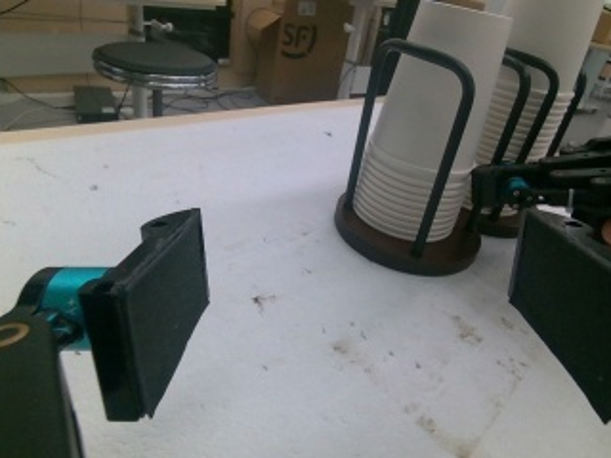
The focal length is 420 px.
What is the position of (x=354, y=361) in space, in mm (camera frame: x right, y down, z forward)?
(23, 63, 198)

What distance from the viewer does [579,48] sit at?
269mm

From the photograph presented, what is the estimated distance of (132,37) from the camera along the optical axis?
5.711 feet

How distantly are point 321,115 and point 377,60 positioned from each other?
28.0cm

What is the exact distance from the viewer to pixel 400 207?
26.6 centimetres

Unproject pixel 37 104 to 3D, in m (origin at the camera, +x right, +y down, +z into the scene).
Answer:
(-1.261, -0.589, 1.991)

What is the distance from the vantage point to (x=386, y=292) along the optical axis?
0.246 m

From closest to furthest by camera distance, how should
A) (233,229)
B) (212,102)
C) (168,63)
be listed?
(233,229) → (168,63) → (212,102)

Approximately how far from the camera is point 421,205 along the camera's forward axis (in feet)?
0.857

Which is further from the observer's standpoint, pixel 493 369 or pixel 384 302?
pixel 384 302

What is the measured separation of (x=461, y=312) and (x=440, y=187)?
0.074m

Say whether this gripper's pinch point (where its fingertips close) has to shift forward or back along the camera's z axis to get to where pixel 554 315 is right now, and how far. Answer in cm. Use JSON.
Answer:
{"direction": "back", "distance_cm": 2.5}

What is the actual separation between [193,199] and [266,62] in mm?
2557

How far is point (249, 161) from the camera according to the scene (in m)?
0.370

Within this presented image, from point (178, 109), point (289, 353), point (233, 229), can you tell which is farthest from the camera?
point (178, 109)

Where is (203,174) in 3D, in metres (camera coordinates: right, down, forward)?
(-0.081, -0.044, 0.335)

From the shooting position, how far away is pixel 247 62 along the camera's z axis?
277.7 centimetres

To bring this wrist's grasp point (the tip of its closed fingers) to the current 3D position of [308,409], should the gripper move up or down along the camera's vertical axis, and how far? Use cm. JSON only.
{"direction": "down", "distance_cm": 6.8}

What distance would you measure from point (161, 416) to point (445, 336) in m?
0.145

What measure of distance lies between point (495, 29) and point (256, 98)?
2653mm

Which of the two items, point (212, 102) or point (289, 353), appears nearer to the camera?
point (289, 353)

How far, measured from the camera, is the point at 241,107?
250.2 cm

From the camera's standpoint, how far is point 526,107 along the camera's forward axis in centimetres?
28.2

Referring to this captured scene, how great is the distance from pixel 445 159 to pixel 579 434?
147mm

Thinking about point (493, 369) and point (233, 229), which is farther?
point (233, 229)

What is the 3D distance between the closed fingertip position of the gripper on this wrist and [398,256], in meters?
0.154

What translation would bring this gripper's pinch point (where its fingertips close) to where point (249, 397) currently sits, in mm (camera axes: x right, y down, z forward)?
(-38, 63, 60)
